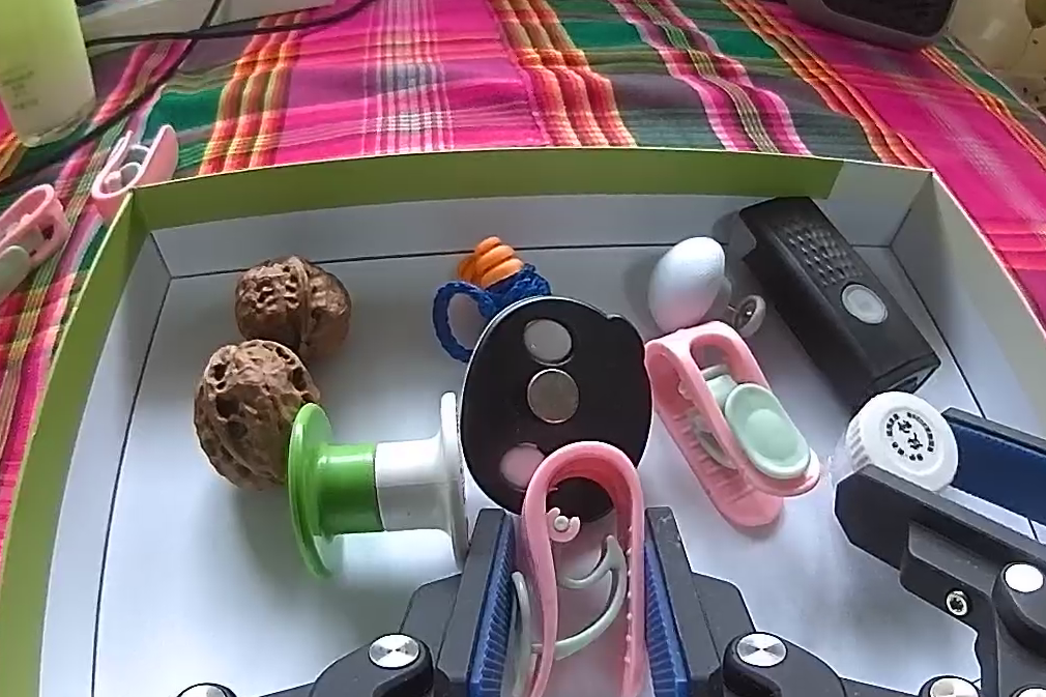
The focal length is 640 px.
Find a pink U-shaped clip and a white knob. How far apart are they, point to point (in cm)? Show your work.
Pink U-shaped clip: pixel (580, 490), depth ~ 11.8 cm
White knob: pixel (686, 274), depth ~ 15.2 cm
Difference in the image plane ~ 5.2 cm
Depth difference = 15.2 - 11.8 = 3.4 cm
Distance = sqrt(difference in the image plane**2 + depth difference**2) = sqrt(5.2**2 + 3.4**2) = 6.2 cm
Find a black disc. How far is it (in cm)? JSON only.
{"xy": [552, 387], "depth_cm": 12.4}
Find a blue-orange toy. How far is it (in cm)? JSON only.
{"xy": [496, 274], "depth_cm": 14.8}
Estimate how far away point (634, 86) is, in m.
0.244
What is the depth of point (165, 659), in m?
0.104
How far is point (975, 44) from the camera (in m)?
0.521
